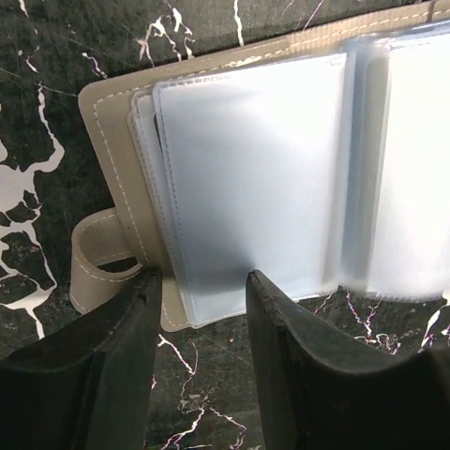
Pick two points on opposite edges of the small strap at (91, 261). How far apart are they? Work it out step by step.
Real span ≈ 2.0 cm
Edge pixels: (71, 271), (127, 246)
Span in the image = √((127 - 71)² + (271 - 246)²) = 61 px
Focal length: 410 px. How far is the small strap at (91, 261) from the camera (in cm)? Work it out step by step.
Distance = focal length × real span / span in the image = 410 × 2.0 / 61 = 13.4 cm
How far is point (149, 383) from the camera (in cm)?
12.2
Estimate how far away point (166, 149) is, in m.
0.115
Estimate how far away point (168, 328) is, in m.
0.168
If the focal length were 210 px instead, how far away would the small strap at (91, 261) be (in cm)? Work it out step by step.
Distance = focal length × real span / span in the image = 210 × 2.0 / 61 = 6.9 cm
